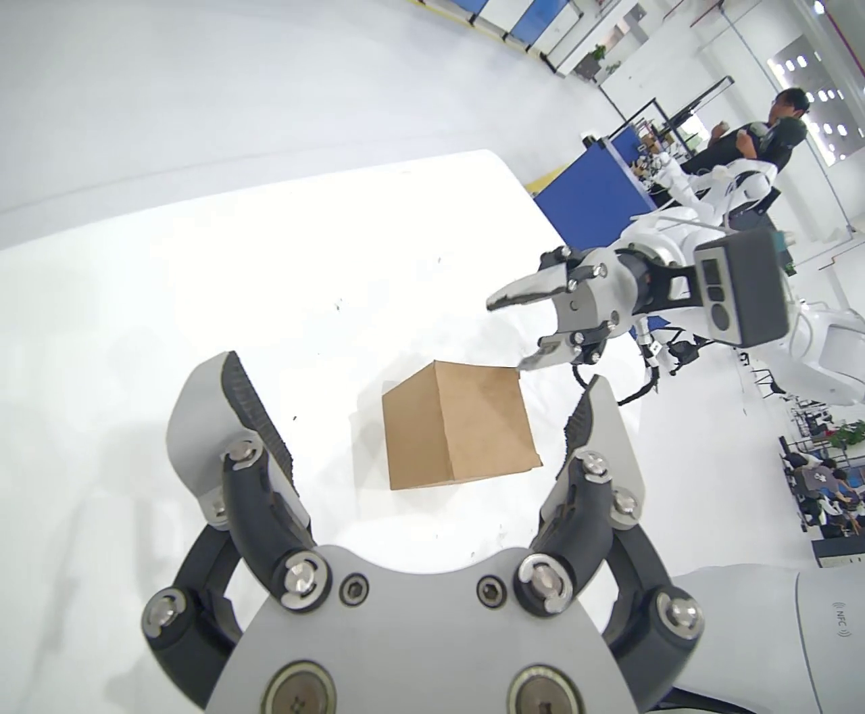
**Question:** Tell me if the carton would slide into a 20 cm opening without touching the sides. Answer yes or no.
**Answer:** Yes.

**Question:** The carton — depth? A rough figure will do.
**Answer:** 22 cm.

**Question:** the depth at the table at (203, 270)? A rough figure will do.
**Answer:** 24 cm.

